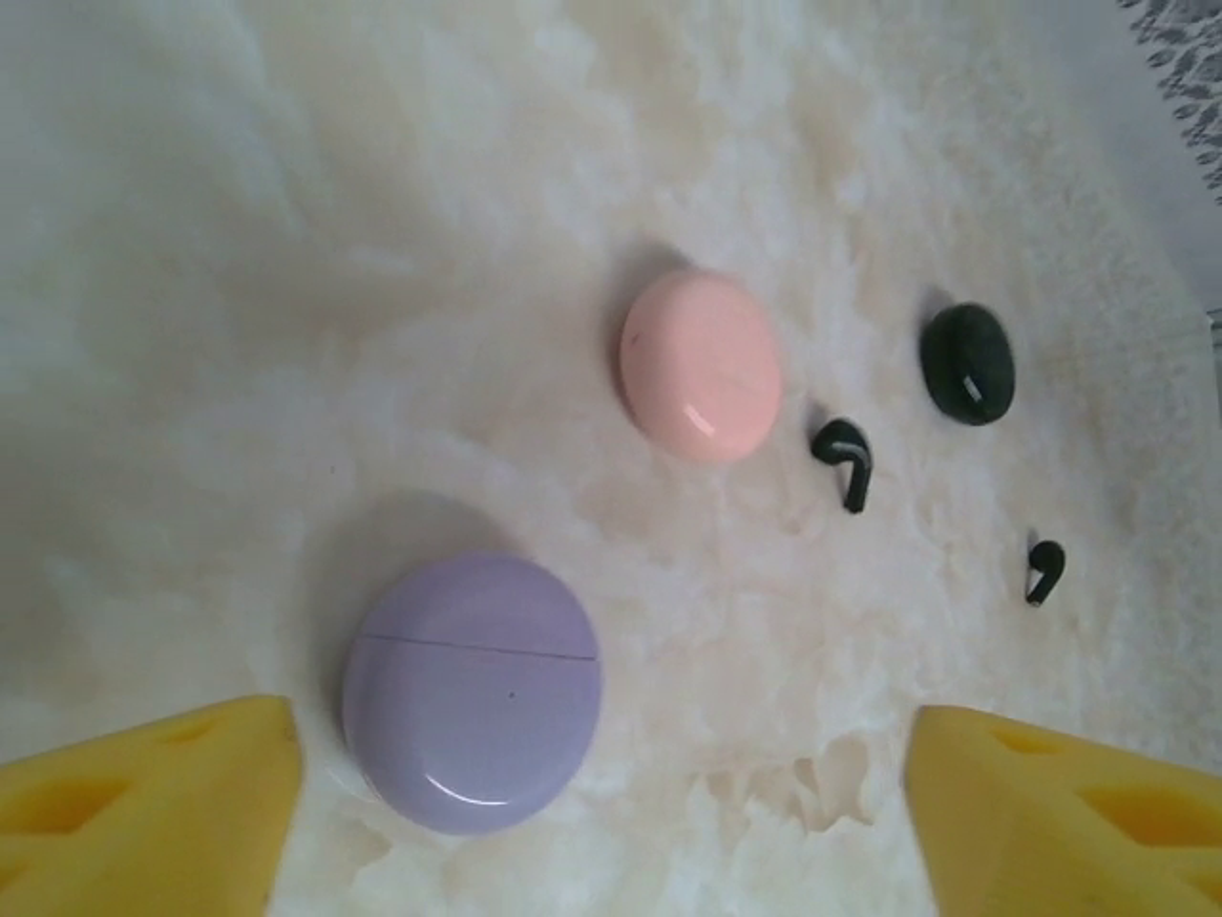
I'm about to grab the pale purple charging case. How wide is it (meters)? 0.048 metres
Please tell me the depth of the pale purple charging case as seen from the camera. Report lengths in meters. 0.127 metres
